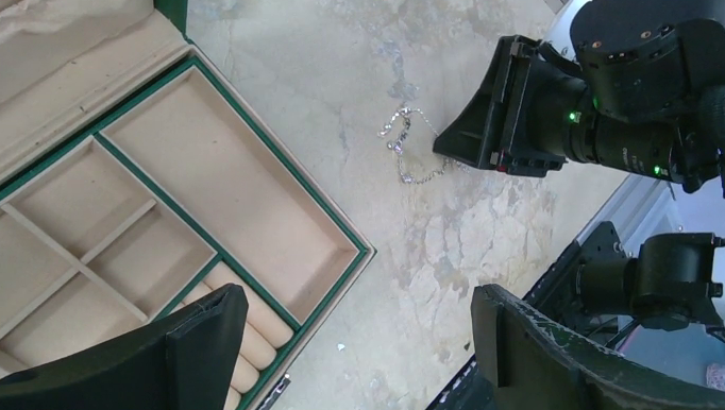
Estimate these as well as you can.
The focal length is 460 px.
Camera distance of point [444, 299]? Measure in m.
Somewhere near 0.411 m.
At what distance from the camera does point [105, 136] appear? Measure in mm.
Somewhere near 228 mm.
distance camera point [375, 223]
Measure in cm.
Close to 38.0 cm.
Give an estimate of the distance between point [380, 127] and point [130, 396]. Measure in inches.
~13.1 in
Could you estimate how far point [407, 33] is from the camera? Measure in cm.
Looks like 42.6 cm.
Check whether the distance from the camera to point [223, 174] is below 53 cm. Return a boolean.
true
